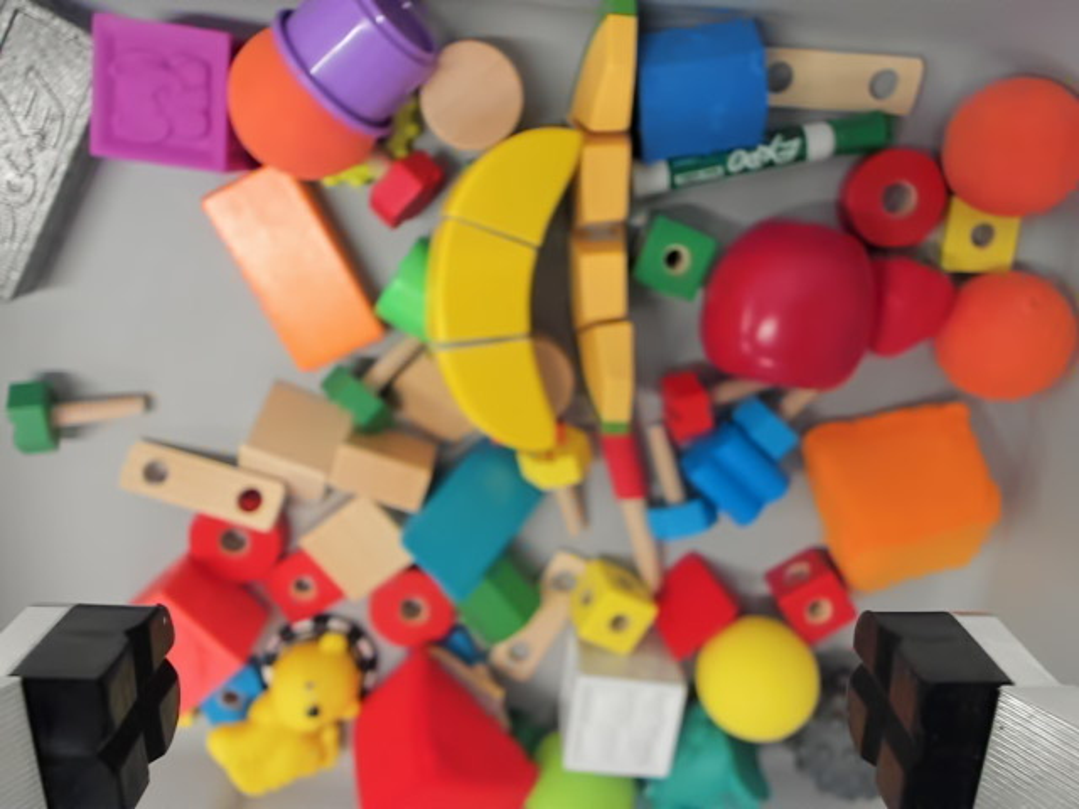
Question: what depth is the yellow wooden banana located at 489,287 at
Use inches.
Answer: 14.0

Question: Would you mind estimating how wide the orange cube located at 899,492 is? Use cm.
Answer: 7.9

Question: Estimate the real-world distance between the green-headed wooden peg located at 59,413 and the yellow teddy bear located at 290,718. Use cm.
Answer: 18.5

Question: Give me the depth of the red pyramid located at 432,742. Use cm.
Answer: 41.1

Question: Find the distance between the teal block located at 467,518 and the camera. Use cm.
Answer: 41.7

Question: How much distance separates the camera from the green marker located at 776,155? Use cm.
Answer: 38.6

